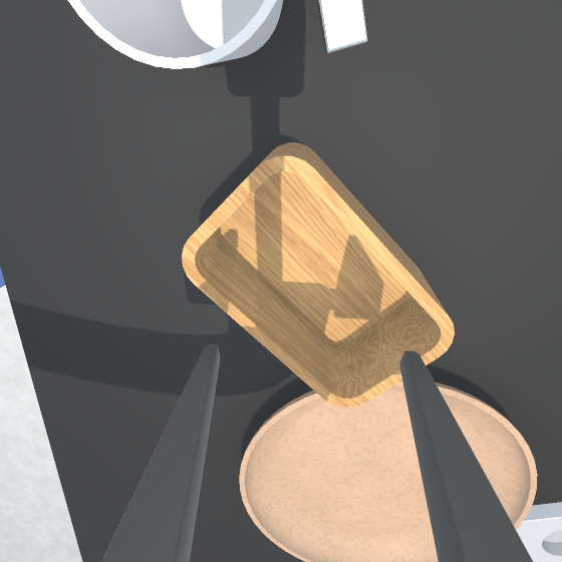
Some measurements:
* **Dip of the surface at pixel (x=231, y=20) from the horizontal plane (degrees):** 0
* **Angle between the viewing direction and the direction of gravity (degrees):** 26
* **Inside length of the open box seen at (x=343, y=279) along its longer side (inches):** 4.6
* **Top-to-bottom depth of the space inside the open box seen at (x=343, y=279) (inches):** 2.1
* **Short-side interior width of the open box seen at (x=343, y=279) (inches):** 2.7
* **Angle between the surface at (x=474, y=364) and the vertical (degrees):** 90
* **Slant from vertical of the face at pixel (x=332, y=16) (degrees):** 90
